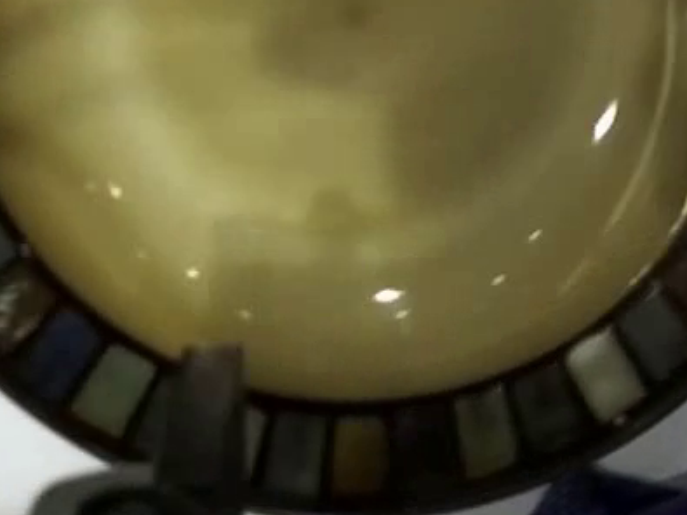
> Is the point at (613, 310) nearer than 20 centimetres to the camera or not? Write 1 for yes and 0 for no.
0
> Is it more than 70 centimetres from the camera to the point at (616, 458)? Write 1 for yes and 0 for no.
0
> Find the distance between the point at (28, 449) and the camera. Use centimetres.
It's about 34.8 centimetres away.
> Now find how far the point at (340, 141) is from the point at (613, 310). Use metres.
Roughly 0.074 metres.
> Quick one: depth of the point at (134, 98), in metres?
I'd say 0.292 metres.
